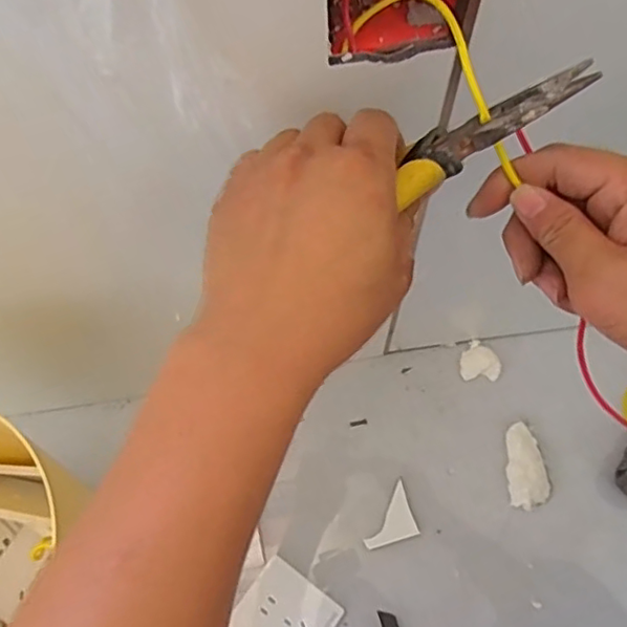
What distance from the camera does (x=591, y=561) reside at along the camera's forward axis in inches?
26.33

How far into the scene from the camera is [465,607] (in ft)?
2.095

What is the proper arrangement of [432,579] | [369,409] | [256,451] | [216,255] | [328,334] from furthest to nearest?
1. [369,409]
2. [432,579]
3. [216,255]
4. [328,334]
5. [256,451]

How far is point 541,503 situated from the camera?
66.2 cm

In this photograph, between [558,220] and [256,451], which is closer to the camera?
[256,451]

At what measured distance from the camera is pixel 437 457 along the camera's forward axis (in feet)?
2.277

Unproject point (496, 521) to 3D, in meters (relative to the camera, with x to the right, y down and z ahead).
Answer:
(0.193, 0.220, 0.668)

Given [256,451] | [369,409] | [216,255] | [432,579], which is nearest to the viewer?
[256,451]

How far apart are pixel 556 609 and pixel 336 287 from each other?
21.64 inches

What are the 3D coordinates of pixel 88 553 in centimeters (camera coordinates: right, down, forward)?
(-7.0, 7.5, 19.7)

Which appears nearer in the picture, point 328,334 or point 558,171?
point 328,334

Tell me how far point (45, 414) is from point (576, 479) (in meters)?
0.609

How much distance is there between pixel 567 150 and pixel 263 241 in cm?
14.4

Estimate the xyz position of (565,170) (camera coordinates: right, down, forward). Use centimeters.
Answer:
(11.4, -6.5, 28.6)

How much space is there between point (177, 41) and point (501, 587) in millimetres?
600

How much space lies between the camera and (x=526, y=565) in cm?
65.1

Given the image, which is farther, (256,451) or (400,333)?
(400,333)

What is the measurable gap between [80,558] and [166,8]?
0.207m

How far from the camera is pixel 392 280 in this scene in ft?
0.875

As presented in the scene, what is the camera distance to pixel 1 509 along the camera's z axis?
535 millimetres

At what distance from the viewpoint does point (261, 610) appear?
2.062 feet

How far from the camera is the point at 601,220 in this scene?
291 mm

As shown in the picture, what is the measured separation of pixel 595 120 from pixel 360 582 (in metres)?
0.540
